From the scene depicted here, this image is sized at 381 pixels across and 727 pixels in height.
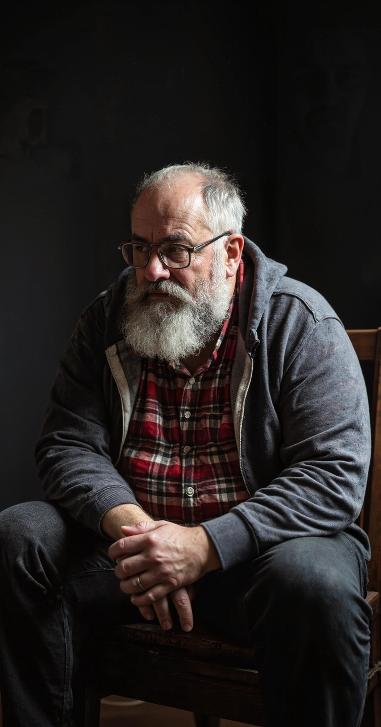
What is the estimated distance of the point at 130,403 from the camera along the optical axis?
5.31 feet

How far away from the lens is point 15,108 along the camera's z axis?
1918mm

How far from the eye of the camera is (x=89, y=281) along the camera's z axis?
2.21m

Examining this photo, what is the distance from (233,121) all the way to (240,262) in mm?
888

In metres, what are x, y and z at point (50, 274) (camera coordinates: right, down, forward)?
(-0.43, -0.28, 2.08)

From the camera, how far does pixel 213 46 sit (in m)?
2.32

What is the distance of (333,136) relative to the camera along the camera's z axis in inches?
84.3

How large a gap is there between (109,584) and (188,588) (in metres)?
0.20

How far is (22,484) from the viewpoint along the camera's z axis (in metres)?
2.09

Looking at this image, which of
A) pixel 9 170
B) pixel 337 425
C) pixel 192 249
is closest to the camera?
pixel 337 425

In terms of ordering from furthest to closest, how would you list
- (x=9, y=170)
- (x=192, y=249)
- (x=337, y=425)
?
(x=9, y=170)
(x=192, y=249)
(x=337, y=425)

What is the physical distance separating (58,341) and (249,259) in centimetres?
76

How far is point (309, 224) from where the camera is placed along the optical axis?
7.35ft

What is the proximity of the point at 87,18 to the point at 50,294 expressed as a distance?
2.77ft

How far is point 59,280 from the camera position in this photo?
2113 mm

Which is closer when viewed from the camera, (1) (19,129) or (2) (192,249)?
(2) (192,249)

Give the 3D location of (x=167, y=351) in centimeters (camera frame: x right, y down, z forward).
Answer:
(-5, -3, 159)

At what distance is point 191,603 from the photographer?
1.35 m

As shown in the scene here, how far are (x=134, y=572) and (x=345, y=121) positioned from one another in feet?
5.00

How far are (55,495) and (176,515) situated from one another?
0.91 feet

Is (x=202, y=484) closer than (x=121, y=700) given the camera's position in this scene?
Yes

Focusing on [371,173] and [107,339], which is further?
[371,173]

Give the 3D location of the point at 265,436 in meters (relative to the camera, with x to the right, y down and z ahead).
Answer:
(0.16, 0.15, 1.44)
